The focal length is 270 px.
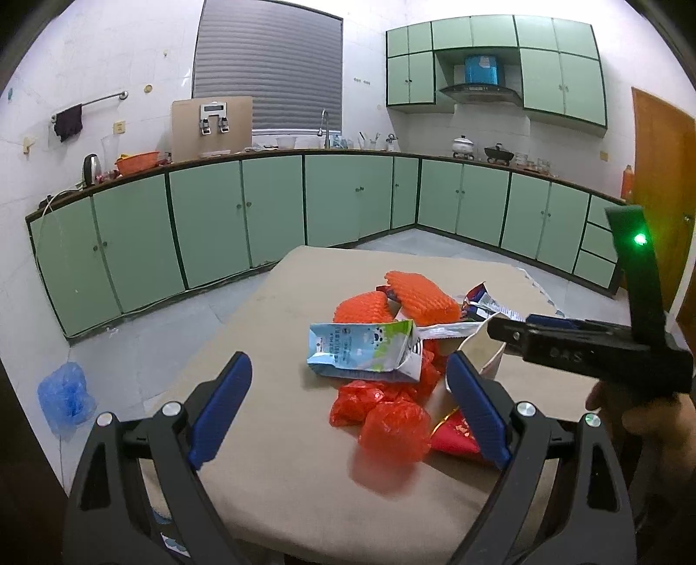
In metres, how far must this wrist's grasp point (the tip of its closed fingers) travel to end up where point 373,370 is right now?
0.118

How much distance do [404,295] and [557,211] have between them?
84.78 inches

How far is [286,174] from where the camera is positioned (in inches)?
61.53

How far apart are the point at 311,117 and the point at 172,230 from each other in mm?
1599

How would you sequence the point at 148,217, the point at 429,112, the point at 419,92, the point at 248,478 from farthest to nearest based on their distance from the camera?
the point at 429,112 > the point at 419,92 > the point at 148,217 > the point at 248,478

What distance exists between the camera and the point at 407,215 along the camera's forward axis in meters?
2.585

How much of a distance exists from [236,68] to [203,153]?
0.862m

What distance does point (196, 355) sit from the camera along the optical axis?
299 mm

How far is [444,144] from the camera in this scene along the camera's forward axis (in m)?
2.647

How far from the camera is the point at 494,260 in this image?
2.024 metres

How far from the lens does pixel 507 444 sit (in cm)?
6.1

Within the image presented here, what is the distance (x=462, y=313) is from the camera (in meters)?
0.332

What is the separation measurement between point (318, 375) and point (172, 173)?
136.8 centimetres

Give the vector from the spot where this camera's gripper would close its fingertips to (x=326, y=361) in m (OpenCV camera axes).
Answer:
(-0.024, 0.043, 0.132)

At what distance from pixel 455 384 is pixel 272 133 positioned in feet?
7.490

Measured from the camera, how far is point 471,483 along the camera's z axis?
161mm

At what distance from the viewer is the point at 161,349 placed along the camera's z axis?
100.0 cm

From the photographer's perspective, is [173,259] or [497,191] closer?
[173,259]

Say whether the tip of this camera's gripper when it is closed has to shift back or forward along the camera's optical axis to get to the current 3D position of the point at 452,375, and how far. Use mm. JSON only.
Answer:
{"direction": "back", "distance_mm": 25}

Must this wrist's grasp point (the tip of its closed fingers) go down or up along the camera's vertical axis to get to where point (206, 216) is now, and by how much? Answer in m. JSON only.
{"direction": "up", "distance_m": 0.418}

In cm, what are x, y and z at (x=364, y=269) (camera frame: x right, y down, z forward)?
(2.9, -3.2, 53.9)

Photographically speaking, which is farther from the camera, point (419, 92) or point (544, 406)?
point (419, 92)

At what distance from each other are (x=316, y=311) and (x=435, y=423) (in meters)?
0.241

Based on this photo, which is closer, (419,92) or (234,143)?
(234,143)

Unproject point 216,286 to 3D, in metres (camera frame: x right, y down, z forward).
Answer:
(-0.833, 0.007, 1.531)

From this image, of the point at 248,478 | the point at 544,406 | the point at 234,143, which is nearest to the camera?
the point at 248,478

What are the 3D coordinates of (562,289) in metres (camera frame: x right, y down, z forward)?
(1.624, 0.032, 1.569)
